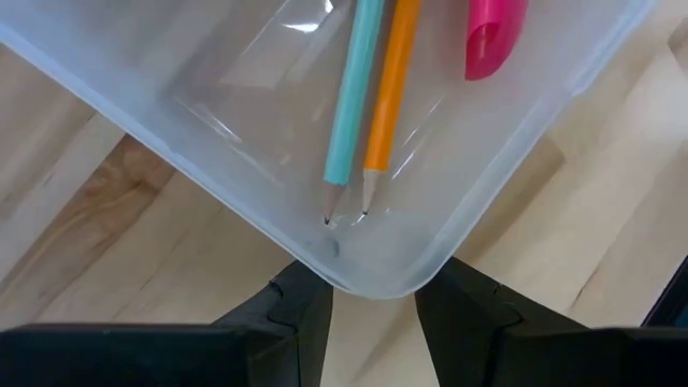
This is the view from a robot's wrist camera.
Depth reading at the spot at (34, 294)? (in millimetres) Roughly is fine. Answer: 92 mm
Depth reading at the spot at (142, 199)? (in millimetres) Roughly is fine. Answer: 97 mm
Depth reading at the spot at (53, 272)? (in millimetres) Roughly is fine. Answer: 93 mm
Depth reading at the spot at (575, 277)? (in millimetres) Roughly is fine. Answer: 157 mm
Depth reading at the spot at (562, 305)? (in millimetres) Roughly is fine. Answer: 157 mm
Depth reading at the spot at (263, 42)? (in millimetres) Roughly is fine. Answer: 101 mm
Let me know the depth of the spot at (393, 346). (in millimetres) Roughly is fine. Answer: 133 mm
